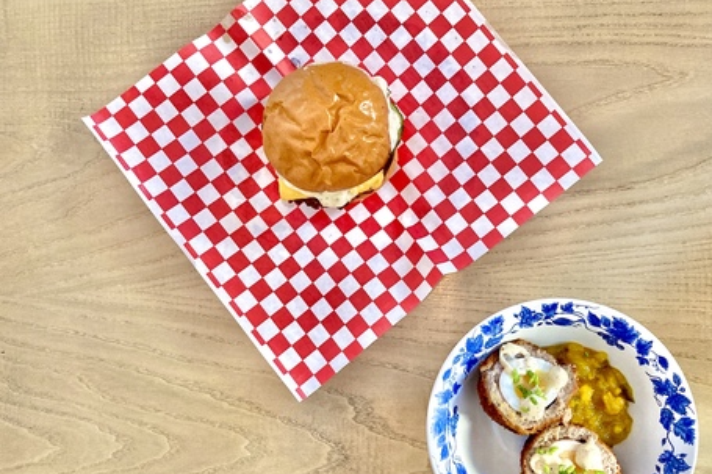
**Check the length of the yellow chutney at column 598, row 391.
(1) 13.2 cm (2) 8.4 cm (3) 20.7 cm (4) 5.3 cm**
2

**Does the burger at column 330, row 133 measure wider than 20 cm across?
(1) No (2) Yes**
1

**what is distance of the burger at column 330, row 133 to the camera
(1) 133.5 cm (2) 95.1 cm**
2

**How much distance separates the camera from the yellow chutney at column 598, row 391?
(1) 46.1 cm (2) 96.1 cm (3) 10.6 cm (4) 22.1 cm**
2

